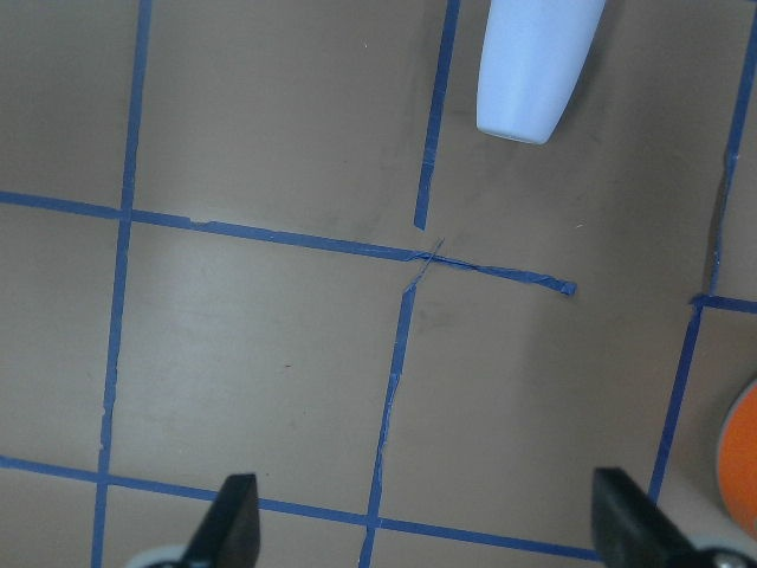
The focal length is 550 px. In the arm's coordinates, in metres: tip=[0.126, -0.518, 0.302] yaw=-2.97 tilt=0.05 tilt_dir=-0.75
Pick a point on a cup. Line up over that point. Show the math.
Cup: at (531, 64)
Going straight down, the gripper lands at: (408, 327)
Offset right in the picture ≈ 0.087 m
Offset up in the picture ≈ 0.190 m
Picture right, in the arm's axes = (cos(yaw), sin(yaw)) = (cos(-2.97), sin(-2.97)) = (-0.985, -0.171)
Picture up, in the arm's axes = (-sin(yaw), cos(yaw)) = (0.171, -0.985)
Move = offset right × picture right + offset up × picture up = 0.087 × (-0.985, -0.171) + 0.190 × (0.171, -0.985) = (-0.053, -0.202) m
Target = tip + move = (0.126, -0.518) + (-0.053, -0.202) = (0.073, -0.720) m
Length of the move = √((-0.053)² + (-0.202)²) = 0.209 m
Lined up to begin with (within 0.02 m)? 0.209 ≥ 0.02, so no
